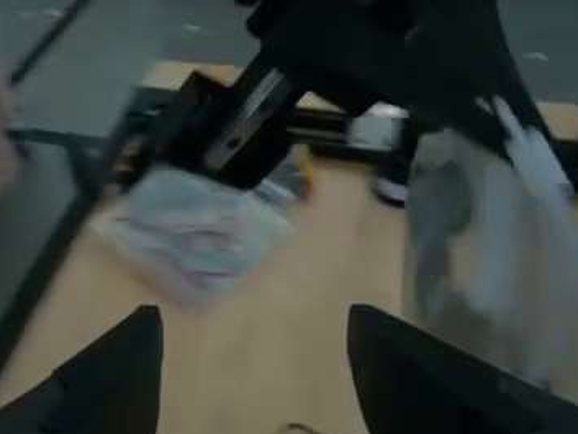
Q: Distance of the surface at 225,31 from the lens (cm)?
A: Around 244.2 cm
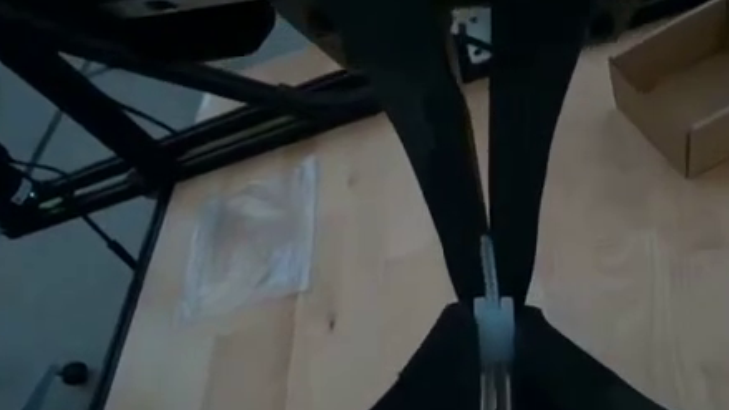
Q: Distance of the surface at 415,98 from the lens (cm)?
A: Around 10.3 cm
